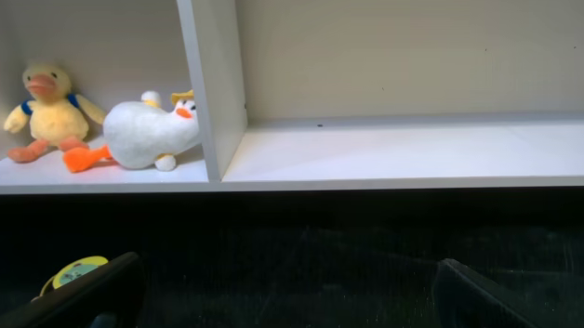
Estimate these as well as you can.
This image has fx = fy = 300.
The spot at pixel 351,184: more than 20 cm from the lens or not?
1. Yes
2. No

1

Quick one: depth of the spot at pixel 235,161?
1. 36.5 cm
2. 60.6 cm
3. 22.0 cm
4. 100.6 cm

1

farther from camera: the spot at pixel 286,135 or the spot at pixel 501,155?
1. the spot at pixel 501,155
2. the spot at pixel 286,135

2

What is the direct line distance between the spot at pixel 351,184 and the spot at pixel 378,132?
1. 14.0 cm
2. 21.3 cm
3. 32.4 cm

1

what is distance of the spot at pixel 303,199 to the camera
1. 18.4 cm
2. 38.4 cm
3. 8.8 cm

2

